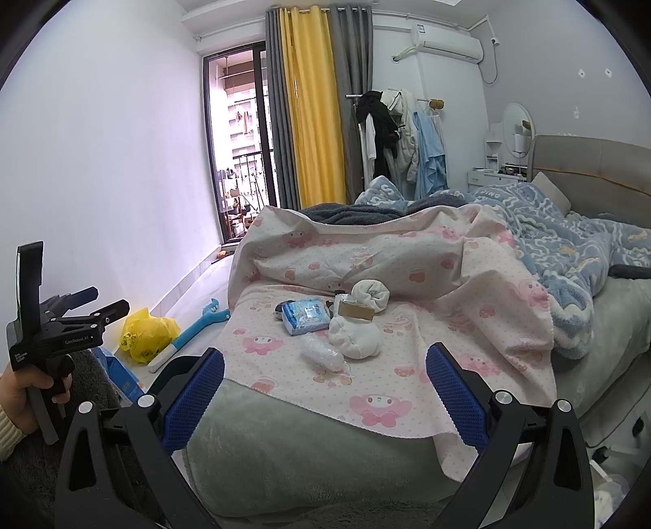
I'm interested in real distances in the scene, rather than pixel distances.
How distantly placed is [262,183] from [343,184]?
157.6cm

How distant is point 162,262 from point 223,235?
119.1 centimetres

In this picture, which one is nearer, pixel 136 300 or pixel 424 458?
pixel 424 458

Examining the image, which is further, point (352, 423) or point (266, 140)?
point (266, 140)

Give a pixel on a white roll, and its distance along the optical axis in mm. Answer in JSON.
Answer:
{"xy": [370, 295], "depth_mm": 451}

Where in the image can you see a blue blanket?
[570,252]

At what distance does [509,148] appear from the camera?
1702 millimetres

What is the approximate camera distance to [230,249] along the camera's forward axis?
2.481 metres

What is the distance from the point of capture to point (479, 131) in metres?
1.953

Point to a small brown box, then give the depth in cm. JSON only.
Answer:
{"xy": [356, 311], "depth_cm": 34.5}

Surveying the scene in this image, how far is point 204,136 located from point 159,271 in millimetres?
1563

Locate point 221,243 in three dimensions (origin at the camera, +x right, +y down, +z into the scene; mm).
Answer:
(-1111, -331, 2520)

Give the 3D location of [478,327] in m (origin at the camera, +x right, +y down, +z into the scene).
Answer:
(0.252, 0.087, 0.348)

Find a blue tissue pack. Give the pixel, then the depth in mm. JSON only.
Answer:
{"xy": [307, 315], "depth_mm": 406}

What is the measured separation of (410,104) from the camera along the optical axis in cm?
173.0

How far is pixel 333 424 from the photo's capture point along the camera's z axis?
0.243m

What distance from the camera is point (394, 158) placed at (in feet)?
6.325

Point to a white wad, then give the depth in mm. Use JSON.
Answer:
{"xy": [356, 338], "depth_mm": 329}

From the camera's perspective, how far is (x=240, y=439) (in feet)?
0.774

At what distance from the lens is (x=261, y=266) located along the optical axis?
0.606 meters

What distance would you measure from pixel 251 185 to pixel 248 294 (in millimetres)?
3033

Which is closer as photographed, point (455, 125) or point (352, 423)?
point (352, 423)
